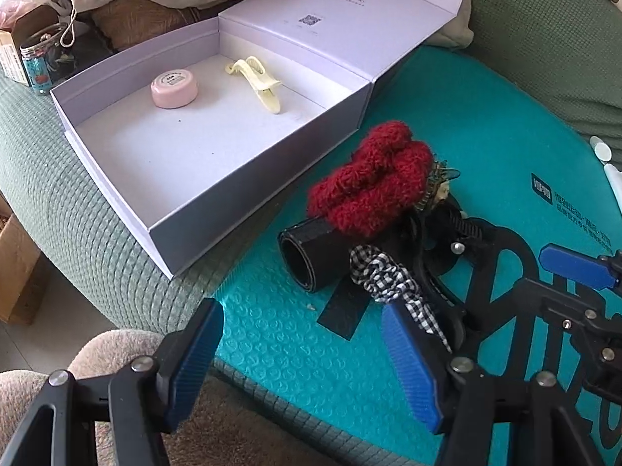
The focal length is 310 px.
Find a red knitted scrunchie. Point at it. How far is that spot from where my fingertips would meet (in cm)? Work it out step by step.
Where the fingertips would meet: pixel (302, 298), depth ~ 13.1 cm
Red knitted scrunchie: pixel (384, 179), depth ~ 19.0 cm
Forward = object depth - fingertip depth = 19.0 - 13.1 = 5.9 cm
Right of the fingertips ~ 5.2 cm
Down from the fingertips ~ -5.9 cm
Distance = sqrt(forward**2 + right**2 + down**2) = sqrt(5.9**2 + 5.2**2 + (-5.9)**2) = 9.8 cm
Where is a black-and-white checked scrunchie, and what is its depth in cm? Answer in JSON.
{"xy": [387, 281], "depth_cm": 17.8}
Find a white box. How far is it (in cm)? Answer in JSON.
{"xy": [183, 175], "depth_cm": 23.7}
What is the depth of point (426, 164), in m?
0.194
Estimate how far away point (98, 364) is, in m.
0.135
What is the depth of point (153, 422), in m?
0.054
